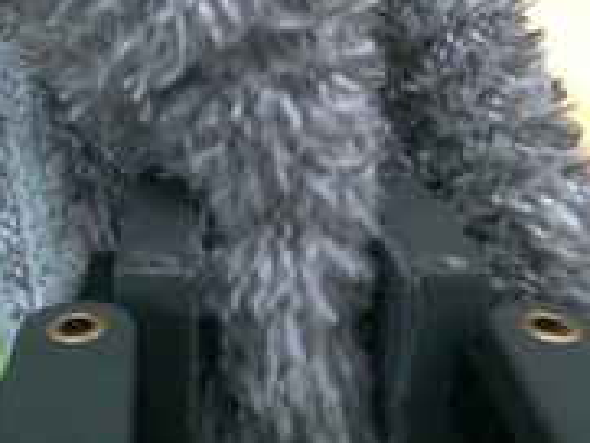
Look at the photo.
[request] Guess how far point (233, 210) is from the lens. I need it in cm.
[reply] 8.3 cm
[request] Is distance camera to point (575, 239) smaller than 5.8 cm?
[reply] no
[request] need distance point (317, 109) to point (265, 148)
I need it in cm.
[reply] 0.8 cm
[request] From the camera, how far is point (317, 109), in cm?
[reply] 8.3 cm
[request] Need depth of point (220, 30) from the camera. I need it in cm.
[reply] 8.1 cm
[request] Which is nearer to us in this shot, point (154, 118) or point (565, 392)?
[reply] point (565, 392)
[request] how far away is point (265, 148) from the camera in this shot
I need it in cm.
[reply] 8.2 cm
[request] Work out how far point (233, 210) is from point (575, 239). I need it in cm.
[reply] 4.5 cm
